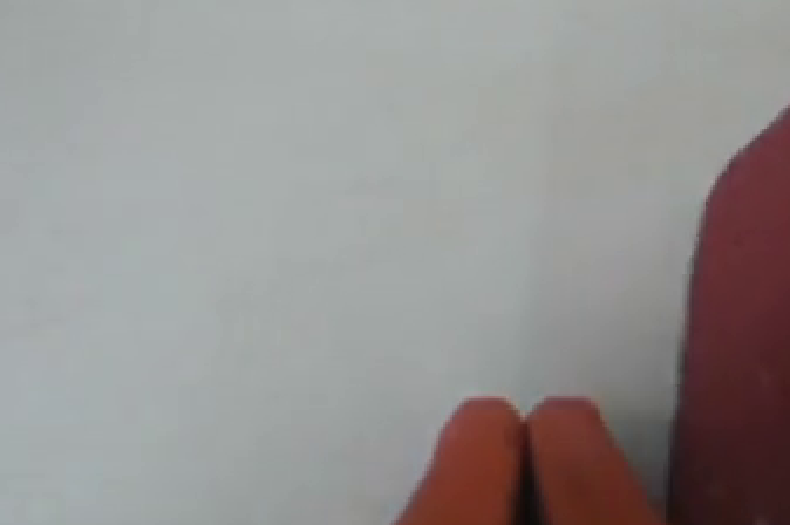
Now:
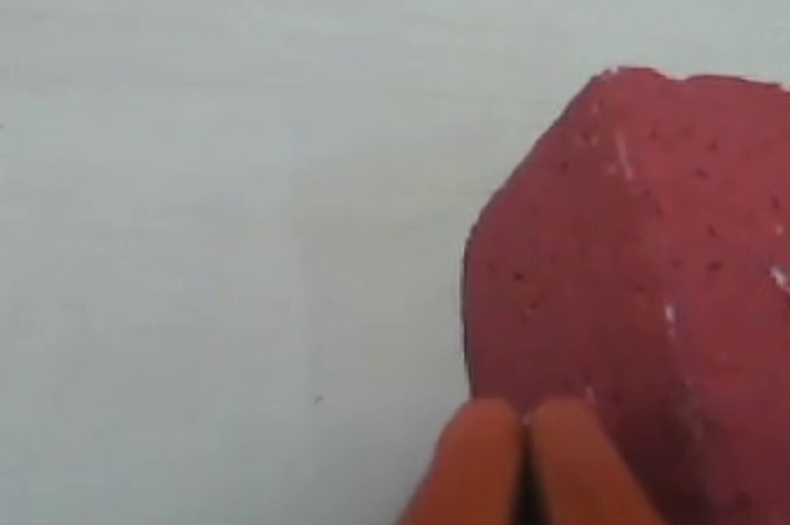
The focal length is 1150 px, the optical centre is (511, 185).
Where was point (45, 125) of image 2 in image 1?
out of view
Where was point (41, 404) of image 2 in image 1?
[550, 161]
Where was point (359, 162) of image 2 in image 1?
out of view
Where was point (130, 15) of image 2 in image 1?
out of view
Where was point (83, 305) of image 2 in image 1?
[581, 87]
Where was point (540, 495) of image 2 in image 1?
on the gripper
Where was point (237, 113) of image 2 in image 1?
out of view
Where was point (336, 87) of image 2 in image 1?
out of view
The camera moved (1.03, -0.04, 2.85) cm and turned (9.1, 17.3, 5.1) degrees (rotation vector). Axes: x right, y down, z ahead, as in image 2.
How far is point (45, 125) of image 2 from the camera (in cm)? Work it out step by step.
Match in image 1: out of view, so can't triangulate
Depth ≈ 15.1 cm
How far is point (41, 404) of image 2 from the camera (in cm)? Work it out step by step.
Match in image 1: (550, 161)
Lens distortion: small
With the camera's turn undone = (550, 161) rotated by (-9.1, -17.3, -5.1) degrees = (200, 361)
Shift in x = 200 - 41 = 159 px
Pixels from centre = 200 - 511 = -311 px
Depth = (focal length × move right - pixels from centre × move ahead) / shift = (1150 × 1.03 - (-311) × 2.85) / 159 = (1184.5 - (-886.35)) / 159 = 2070.85 / 159 = 13.0 cm
